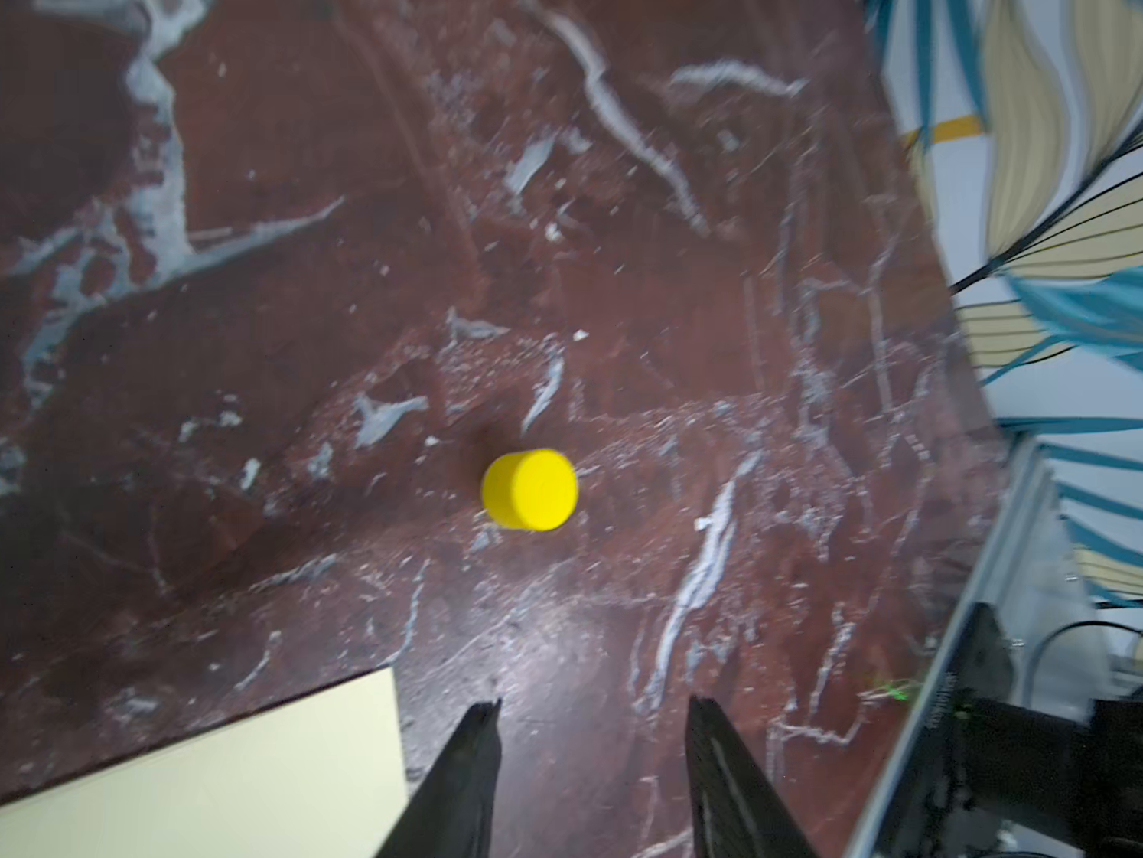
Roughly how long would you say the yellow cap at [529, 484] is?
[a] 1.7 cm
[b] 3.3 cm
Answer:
[b]
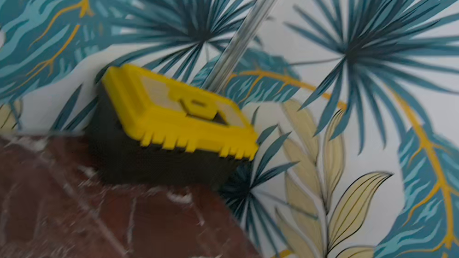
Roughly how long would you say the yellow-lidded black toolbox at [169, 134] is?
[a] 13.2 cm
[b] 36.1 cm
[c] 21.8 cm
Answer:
[b]
